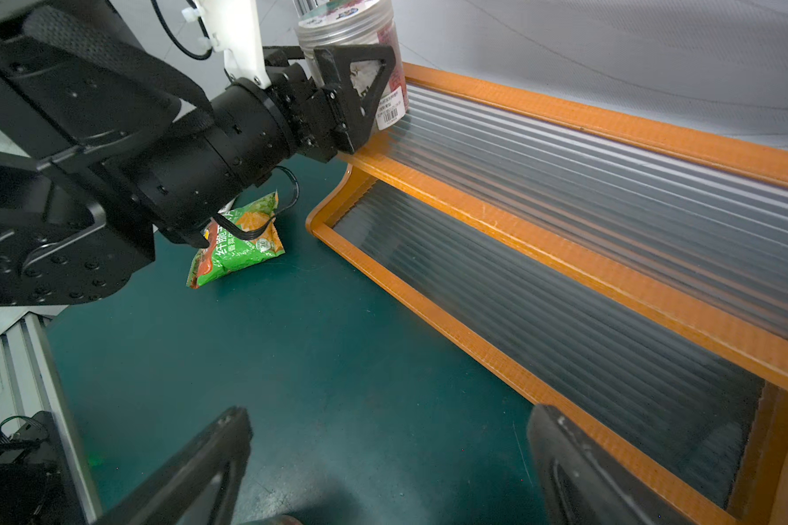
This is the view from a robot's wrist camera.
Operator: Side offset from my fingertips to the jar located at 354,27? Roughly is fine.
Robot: left 1 inch
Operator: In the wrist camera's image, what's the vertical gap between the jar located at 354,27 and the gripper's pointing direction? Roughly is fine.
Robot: up 5 inches
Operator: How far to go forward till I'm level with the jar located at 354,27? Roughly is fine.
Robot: 9 inches
